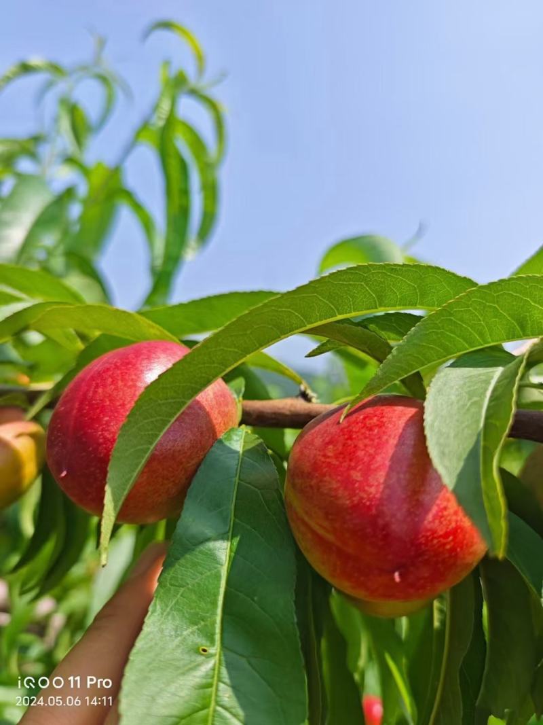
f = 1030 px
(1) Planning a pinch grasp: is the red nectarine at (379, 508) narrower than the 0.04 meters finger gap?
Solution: No.
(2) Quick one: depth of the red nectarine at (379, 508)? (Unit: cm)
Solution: Close to 27 centimeters.
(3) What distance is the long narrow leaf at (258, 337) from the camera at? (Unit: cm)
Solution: It's 28 centimeters away.
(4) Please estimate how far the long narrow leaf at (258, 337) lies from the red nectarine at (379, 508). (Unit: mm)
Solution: Roughly 56 millimeters in a straight line.
